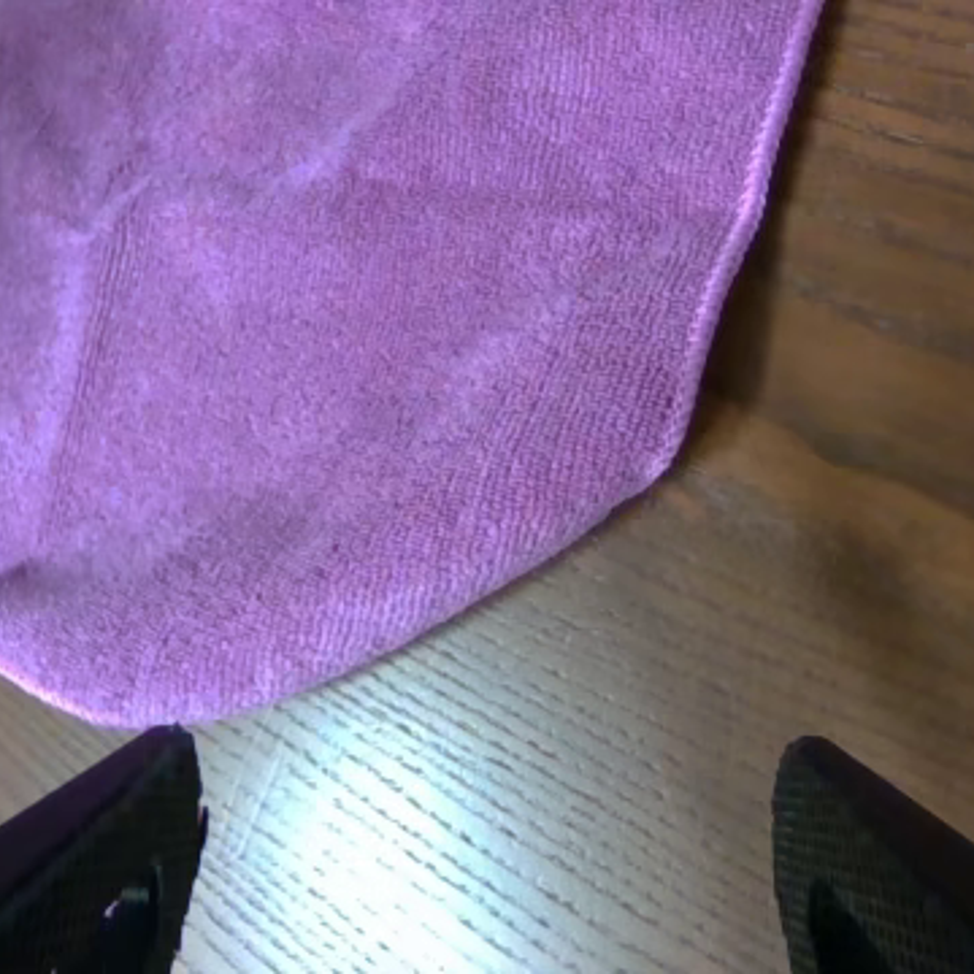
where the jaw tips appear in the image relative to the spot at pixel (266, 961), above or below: above
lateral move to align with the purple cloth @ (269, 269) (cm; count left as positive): 5.4
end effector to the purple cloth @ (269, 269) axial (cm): 14.8
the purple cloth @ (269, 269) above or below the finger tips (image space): above
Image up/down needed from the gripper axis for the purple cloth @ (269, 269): up
